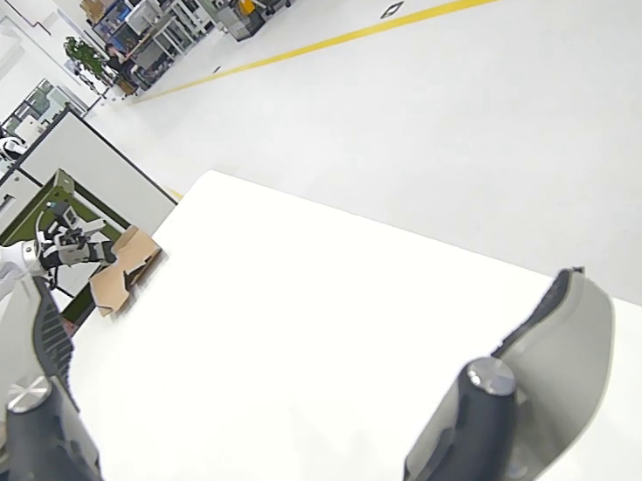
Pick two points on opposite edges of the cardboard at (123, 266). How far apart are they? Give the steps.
Actual size ≈ 16.1 cm
Edge pixels: (97, 308), (146, 233)
Size in the image = √((146 - 97)² + (308 - 233)²) = 90 px
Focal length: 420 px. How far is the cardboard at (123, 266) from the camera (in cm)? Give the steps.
Distance = focal length · actual size / size in the image = 420 · 16.1 / 90 = 75.1 cm
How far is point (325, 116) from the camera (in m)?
2.060
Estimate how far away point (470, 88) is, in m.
1.483
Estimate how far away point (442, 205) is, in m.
1.239
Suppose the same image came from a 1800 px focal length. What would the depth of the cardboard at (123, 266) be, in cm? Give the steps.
Distance = focal length · actual size / size in the image = 1800 · 16.1 / 90 = 322.0 cm
